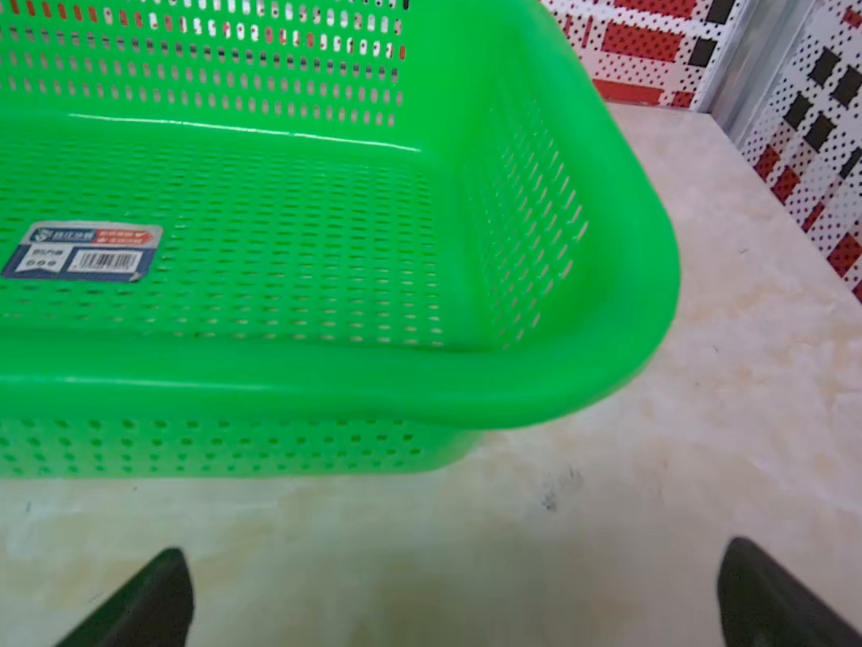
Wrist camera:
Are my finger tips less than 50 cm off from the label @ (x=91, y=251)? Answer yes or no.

yes

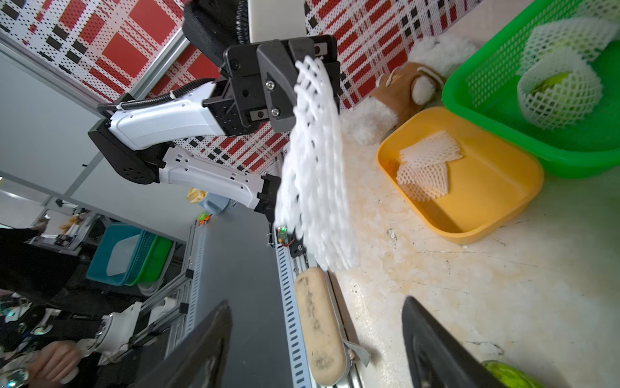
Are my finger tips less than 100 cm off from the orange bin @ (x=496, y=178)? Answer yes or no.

yes

